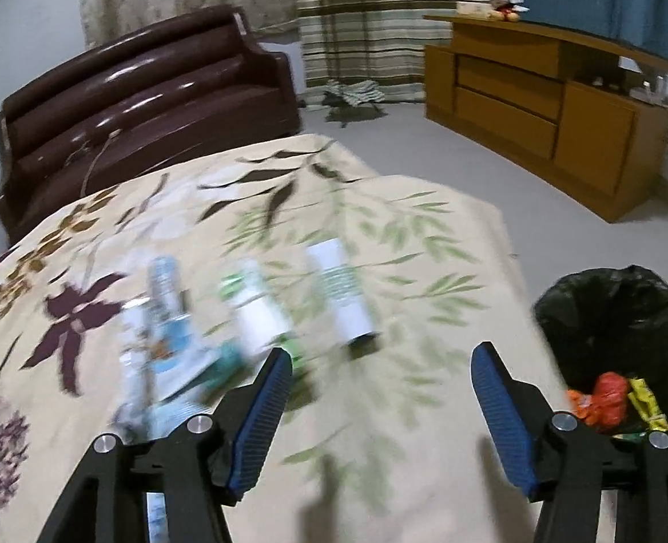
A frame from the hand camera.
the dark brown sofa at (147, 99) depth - 71 inches.
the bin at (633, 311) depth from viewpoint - 12 inches.
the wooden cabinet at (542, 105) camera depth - 45 inches.
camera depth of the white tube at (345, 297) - 8 inches.
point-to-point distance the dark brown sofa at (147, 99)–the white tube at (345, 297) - 90 inches.
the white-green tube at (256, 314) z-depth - 7 inches.
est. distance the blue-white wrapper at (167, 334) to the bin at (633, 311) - 18 inches.
